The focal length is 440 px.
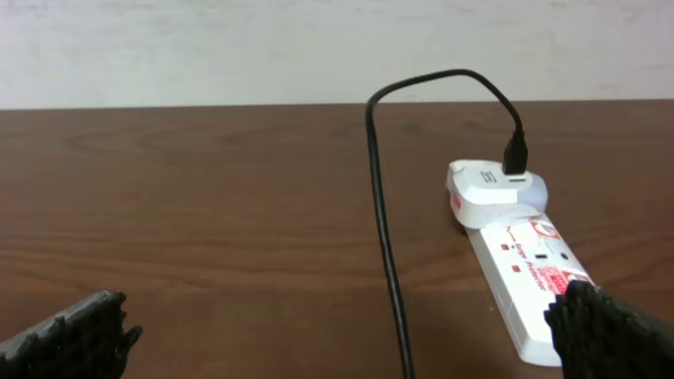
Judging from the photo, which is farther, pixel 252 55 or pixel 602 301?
pixel 252 55

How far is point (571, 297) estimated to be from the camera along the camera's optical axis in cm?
9.2

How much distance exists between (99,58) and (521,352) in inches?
23.49

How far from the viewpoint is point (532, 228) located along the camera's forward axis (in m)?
0.335

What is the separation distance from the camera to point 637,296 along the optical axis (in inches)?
12.32

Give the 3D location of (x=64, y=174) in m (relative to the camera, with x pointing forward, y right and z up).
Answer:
(0.470, -0.300, 0.016)

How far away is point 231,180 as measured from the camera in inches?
17.72

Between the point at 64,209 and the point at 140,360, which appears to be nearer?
the point at 140,360

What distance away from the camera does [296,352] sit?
0.279 meters

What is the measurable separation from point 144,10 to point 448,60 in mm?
404

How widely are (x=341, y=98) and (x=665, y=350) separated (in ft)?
1.864

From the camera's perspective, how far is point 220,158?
0.489 metres

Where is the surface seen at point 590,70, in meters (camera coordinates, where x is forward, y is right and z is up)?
(0.594, 0.348, 0.164)

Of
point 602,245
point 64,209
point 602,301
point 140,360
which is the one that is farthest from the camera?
point 64,209

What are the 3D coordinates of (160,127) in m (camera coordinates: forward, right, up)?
(0.561, -0.232, 0.081)

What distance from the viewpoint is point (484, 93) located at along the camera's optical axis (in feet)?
2.000

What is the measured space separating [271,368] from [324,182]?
210 mm

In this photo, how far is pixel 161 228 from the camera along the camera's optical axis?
38.7 cm

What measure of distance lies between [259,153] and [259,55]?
0.160 meters

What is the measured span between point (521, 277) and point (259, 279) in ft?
0.616

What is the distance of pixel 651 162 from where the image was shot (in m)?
0.458

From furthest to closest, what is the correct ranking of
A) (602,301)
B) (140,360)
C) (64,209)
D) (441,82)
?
1. (441,82)
2. (64,209)
3. (140,360)
4. (602,301)

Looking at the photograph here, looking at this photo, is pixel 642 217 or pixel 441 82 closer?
pixel 642 217
